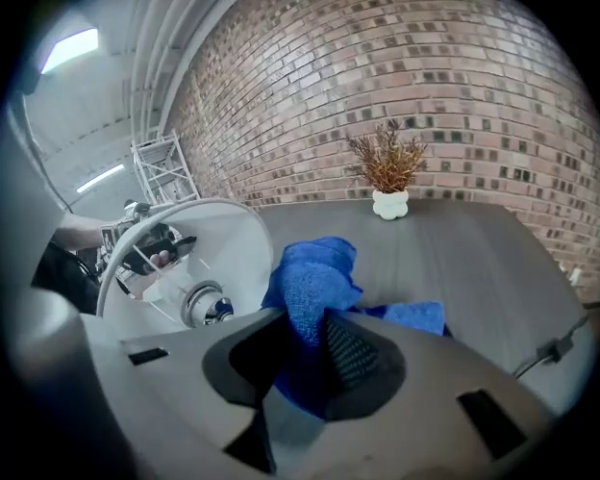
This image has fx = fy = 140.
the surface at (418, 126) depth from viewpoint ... 38 cm
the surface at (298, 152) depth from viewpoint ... 75 cm
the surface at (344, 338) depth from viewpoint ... 7 cm
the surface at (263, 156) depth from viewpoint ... 90 cm
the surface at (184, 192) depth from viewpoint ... 205 cm
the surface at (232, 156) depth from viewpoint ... 107 cm
